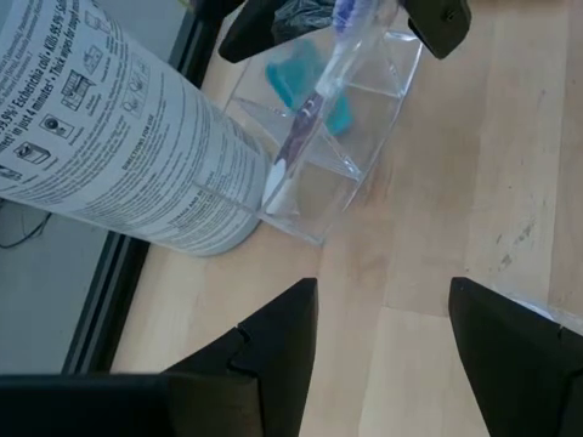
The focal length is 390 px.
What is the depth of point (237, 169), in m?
0.254
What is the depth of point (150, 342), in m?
0.302
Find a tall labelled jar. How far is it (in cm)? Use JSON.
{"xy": [88, 121], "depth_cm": 16.7}
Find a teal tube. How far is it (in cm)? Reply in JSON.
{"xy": [292, 73], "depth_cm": 23.6}
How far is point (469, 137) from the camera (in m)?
0.259
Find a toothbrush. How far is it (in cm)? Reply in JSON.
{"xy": [300, 134], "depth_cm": 21.3}
